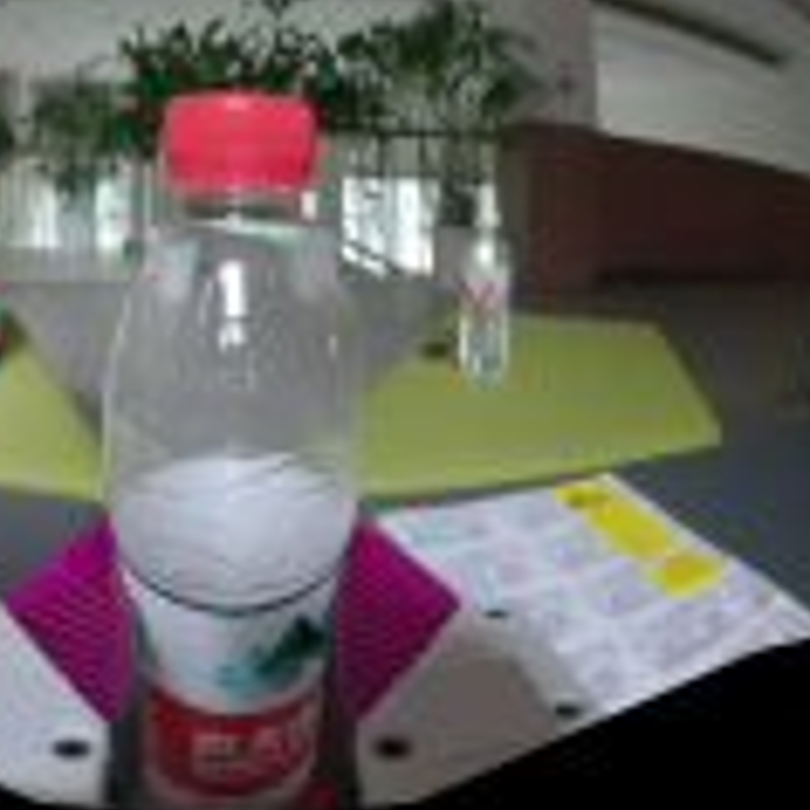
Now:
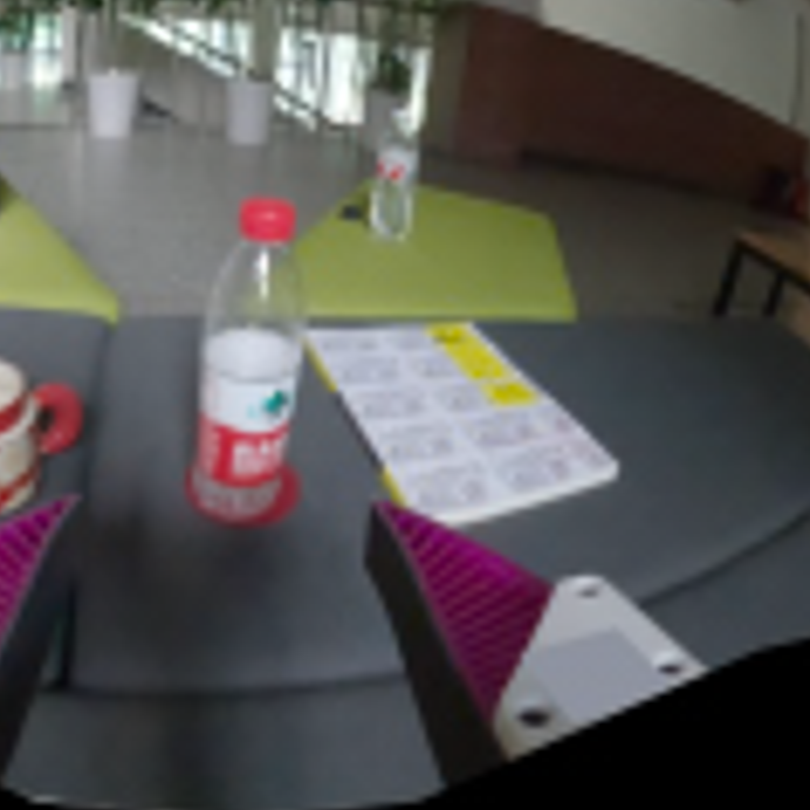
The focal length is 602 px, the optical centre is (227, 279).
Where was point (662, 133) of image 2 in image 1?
[732, 226]
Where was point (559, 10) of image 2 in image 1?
[615, 118]
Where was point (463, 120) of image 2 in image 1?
[536, 247]
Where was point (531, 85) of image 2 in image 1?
[600, 200]
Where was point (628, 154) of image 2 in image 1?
[701, 256]
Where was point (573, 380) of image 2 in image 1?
[747, 524]
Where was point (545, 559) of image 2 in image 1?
hidden
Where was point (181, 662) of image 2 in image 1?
out of view
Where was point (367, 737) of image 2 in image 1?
out of view
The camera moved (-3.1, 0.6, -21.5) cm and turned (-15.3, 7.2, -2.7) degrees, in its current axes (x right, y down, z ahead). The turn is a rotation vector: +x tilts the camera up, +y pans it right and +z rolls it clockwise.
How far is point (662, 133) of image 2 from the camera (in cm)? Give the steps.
Same point in image 1: (732, 226)
Lens distortion: too large to triangulate
Depth by eye ≈ 445.1 cm
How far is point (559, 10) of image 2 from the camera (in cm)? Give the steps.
Same point in image 1: (615, 118)
Lens distortion: too large to triangulate
Depth by eye ≈ 843.5 cm
